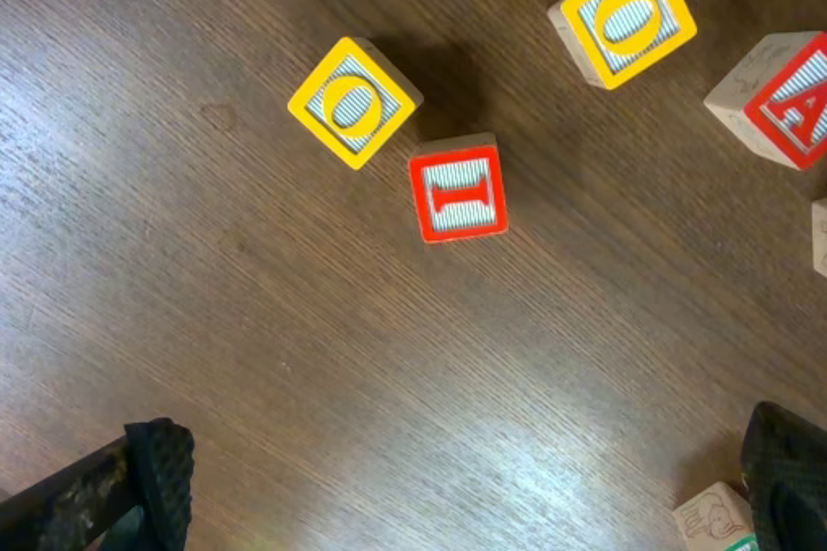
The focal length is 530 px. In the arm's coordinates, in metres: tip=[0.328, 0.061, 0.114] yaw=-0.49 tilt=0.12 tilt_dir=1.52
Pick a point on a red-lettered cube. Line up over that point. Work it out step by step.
Red-lettered cube: at (455, 163)
Where the gripper would land: (465, 238)
Gap right in the image ≈ -0.003 m
Gap up in the image ≈ 0.036 m
Image right, in the arm's axes = (cos(yaw), sin(yaw)) = (cos(-0.49), sin(-0.49)) = (0.882, -0.471)
Image up, in the arm's axes = (-sin(yaw), cos(yaw)) = (0.471, 0.882)
Move = gap right × image right + gap up × image up = -0.003 × (0.882, -0.471) + 0.036 × (0.471, 0.882) = (0.014, 0.033) m
Goal = tip + move = (0.328, 0.061) + (0.014, 0.033) = (0.342, 0.094) m
Length of the move = √(0.014² + 0.033²) = 0.036 m
Lined up before moving (within 0.02 m)? 0.036 ≥ 0.02, so no
